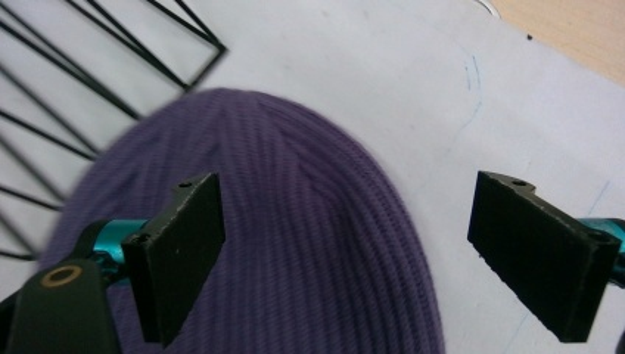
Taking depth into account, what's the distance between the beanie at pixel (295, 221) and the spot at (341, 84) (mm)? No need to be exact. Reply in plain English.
Around 84 millimetres.
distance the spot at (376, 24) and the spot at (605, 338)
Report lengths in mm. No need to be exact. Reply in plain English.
About 195 millimetres.
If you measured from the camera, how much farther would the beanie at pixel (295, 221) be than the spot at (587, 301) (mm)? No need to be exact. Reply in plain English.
Around 88 millimetres deeper.
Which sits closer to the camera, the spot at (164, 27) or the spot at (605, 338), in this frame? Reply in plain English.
The spot at (605, 338) is nearer the lens.
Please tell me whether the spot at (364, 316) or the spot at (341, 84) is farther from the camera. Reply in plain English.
The spot at (341, 84) is more distant.
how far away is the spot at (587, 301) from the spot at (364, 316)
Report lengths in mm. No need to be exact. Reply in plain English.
Around 88 millimetres.
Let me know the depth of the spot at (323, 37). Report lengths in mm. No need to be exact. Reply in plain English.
The depth is 192 millimetres.
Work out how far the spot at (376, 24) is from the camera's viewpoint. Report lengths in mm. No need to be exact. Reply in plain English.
The depth is 190 millimetres.
